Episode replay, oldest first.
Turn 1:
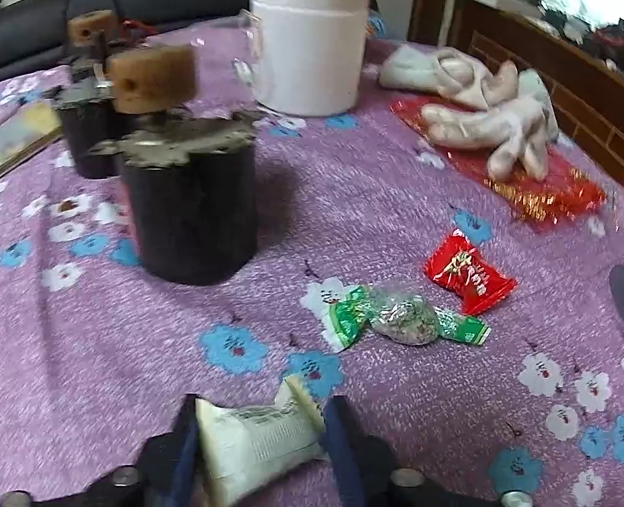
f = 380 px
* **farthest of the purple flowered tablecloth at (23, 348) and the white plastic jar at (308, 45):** The white plastic jar.
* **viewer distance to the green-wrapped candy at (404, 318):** 0.142 m.
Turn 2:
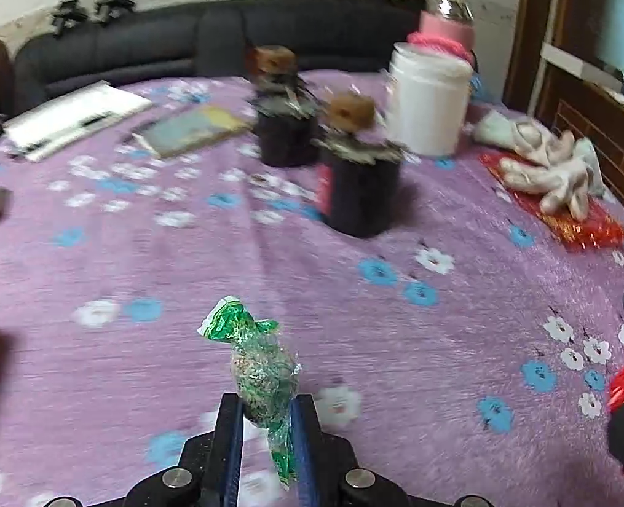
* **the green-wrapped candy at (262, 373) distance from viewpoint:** 0.113 m.
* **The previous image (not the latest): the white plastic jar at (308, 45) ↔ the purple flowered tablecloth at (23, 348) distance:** 0.244 m.
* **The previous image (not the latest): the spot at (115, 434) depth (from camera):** 0.107 m.
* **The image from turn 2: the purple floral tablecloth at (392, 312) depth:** 0.222 m.
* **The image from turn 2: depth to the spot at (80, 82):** 1.129 m.
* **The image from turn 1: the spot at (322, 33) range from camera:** 0.226 m.
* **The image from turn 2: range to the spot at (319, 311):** 0.217 m.
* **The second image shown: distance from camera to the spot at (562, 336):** 0.219 m.
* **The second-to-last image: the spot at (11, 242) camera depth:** 0.162 m.
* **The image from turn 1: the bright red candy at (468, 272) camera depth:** 0.161 m.
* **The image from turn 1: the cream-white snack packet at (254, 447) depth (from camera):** 0.098 m.
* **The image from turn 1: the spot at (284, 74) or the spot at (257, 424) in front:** The spot at (257, 424).
